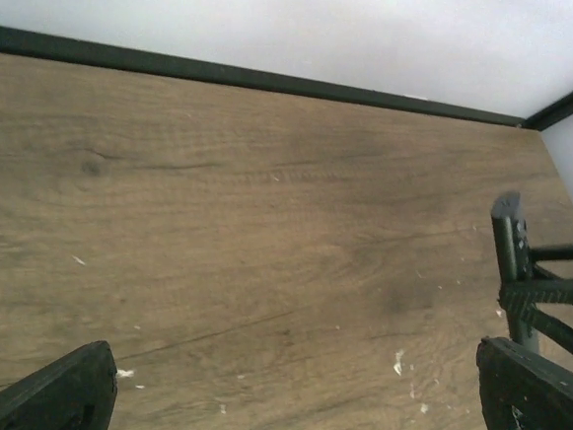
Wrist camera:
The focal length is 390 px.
Distance of the black bar near [508, 249] from the lens? 22.2 cm.
If I'm looking through this camera, how far away is the spot at pixel [341, 191]? 39.6 cm.
I need the actual distance from the black bar near [508, 249] to the spot at pixel [429, 177], not the on-screen one. 27.0 cm.
How far is the spot at pixel [341, 191] from the spot at pixel [66, 113]? 25.0 cm.
What depth does the camera see the spot at pixel [517, 25] at? 46.0 cm.
Give me the depth of the spot at pixel [66, 113]. 29.0 cm.
